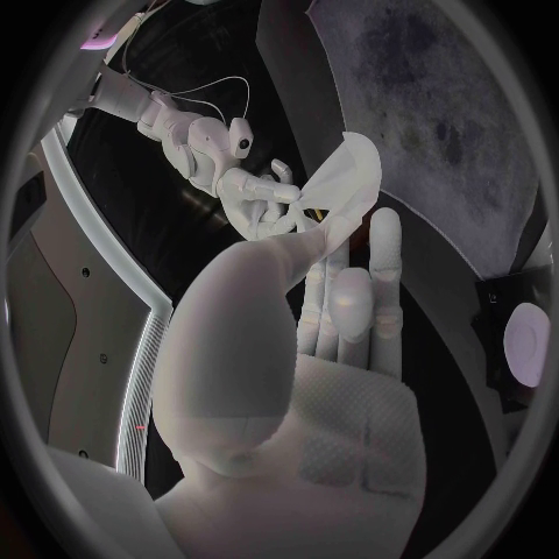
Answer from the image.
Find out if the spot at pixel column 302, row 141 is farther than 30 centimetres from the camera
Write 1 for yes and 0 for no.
1
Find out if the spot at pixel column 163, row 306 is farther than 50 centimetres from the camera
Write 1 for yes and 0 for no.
1
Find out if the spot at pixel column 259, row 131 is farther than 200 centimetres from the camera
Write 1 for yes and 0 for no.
0
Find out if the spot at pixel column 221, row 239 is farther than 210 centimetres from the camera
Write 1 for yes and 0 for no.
0
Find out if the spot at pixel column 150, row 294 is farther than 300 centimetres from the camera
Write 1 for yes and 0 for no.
0
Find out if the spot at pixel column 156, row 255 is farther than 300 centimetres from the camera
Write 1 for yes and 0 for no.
0
